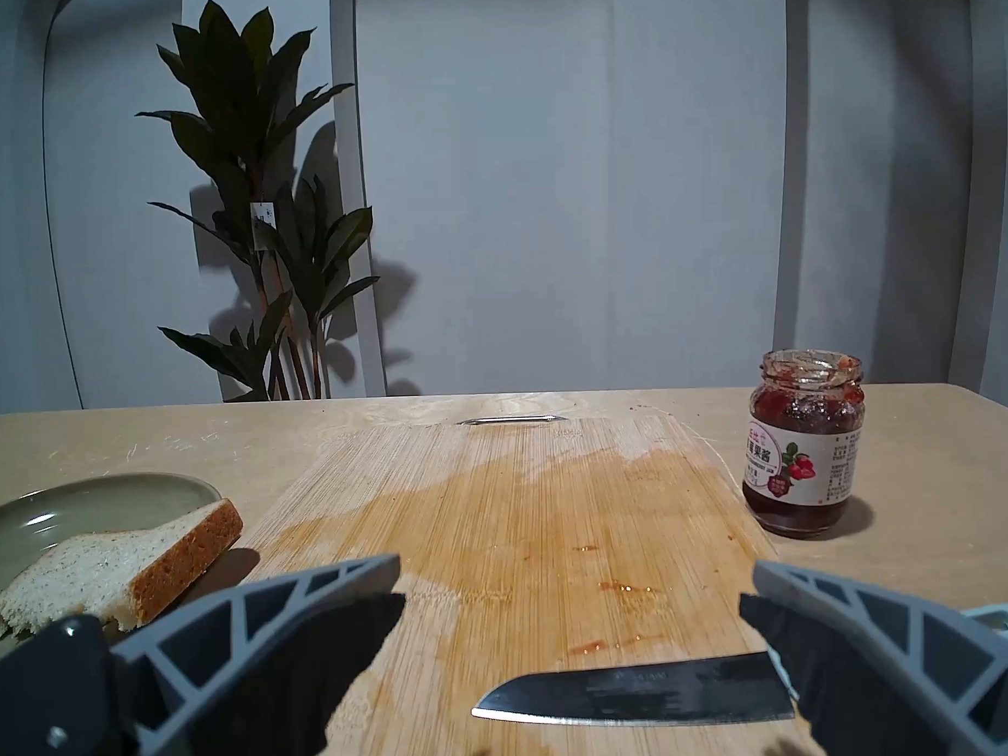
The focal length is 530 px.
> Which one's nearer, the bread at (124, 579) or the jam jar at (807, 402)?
The bread
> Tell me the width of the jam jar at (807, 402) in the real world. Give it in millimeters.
53 mm
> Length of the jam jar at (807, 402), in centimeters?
10 cm
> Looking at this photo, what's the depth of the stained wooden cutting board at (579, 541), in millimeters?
243 mm
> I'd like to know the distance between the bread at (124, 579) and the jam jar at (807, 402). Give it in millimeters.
299 mm
